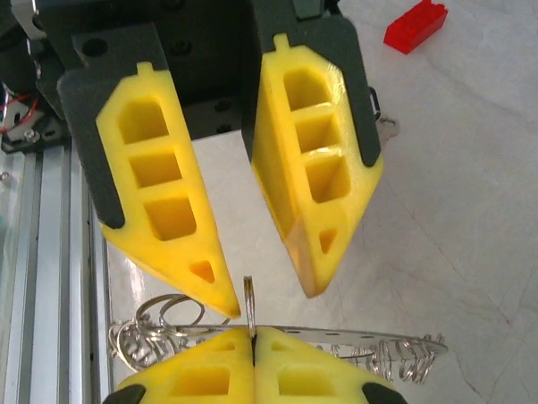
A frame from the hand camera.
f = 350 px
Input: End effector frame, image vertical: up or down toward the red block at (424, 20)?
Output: up
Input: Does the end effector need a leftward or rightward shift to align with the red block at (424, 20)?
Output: right
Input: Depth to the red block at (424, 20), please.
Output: 36.8cm
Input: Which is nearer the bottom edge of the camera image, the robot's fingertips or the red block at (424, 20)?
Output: the robot's fingertips
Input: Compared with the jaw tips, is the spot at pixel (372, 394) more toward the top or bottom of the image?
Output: bottom
